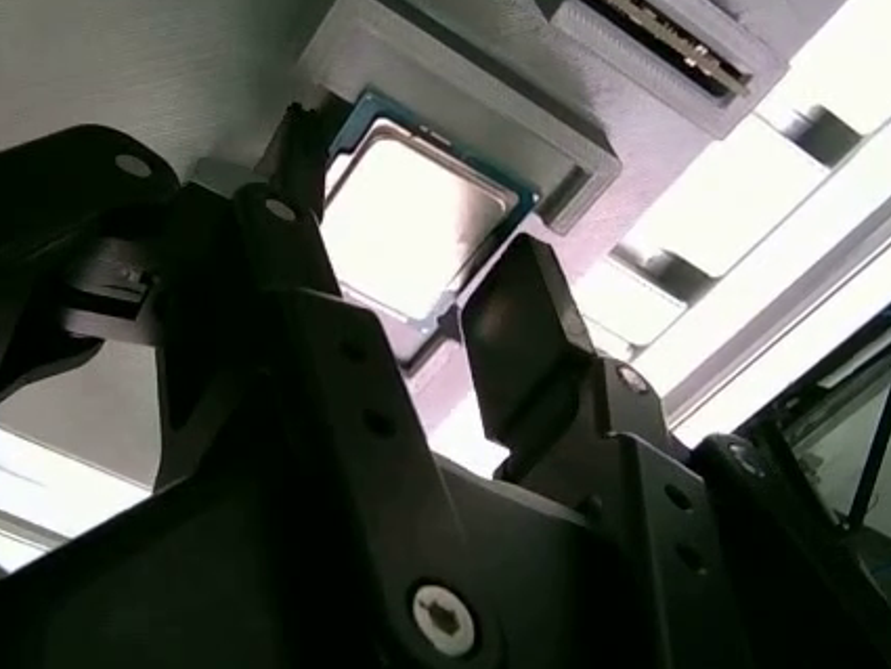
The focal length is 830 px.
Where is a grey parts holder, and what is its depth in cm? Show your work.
Position in the image: (380, 45)
Edges: (316, 30), (598, 196)
Size in the image = sqrt((598 - 316)^2 + (196 - 30)^2) = 327 px
Actual size ≈ 5.8 cm
Depth = focal length * actual size / size in the image = 830 * 5.8 / 327 = 14.7 cm
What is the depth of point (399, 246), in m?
0.157
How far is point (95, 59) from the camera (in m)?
0.148
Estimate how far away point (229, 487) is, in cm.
7.7
